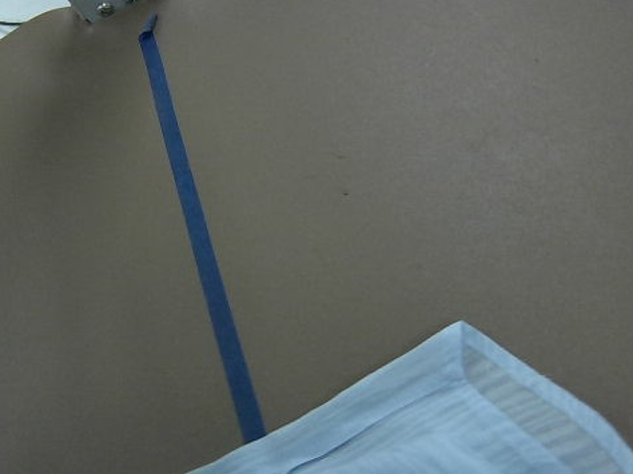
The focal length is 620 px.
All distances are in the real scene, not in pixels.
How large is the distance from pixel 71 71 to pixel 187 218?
144 millimetres

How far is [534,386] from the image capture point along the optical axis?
0.781ft

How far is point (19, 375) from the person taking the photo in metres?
0.294

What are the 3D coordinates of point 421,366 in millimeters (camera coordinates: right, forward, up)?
(42, 251, -52)

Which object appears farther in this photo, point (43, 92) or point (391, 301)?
point (43, 92)

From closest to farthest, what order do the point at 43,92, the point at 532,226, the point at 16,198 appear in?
the point at 532,226 < the point at 16,198 < the point at 43,92

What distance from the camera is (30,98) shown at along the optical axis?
1.225 ft

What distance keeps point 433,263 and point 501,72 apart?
104 millimetres

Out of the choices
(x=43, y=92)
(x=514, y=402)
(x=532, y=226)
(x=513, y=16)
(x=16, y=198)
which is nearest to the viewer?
(x=514, y=402)

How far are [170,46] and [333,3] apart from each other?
0.328 feet

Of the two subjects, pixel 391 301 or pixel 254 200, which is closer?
pixel 391 301

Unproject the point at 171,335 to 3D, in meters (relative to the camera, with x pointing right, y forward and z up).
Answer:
(-0.067, 0.284, -0.046)

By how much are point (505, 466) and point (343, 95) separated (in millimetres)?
187

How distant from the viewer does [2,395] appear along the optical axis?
0.292 metres

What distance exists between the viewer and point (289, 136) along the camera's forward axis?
0.315 m

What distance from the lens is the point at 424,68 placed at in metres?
0.313

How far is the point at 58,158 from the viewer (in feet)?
1.138

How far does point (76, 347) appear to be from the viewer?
0.963 ft

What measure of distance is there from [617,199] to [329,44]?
0.540 feet

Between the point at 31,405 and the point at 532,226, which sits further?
the point at 31,405

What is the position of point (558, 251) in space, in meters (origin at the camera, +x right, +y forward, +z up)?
(0.099, 0.259, -0.006)

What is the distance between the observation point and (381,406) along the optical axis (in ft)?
0.813

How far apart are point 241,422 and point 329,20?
218 millimetres
